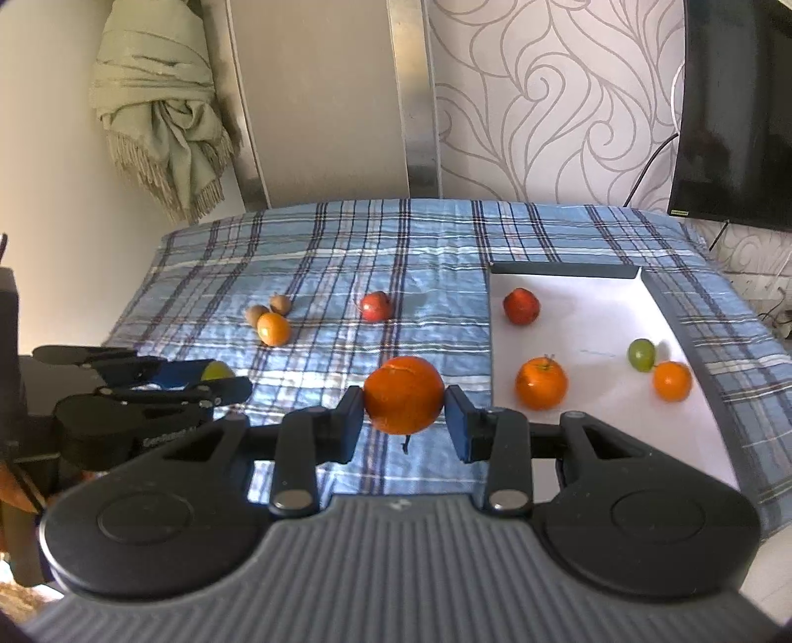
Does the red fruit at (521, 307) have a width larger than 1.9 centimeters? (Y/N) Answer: Y
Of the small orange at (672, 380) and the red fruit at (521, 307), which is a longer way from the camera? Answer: the red fruit
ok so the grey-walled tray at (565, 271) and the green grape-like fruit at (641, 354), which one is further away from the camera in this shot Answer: the grey-walled tray
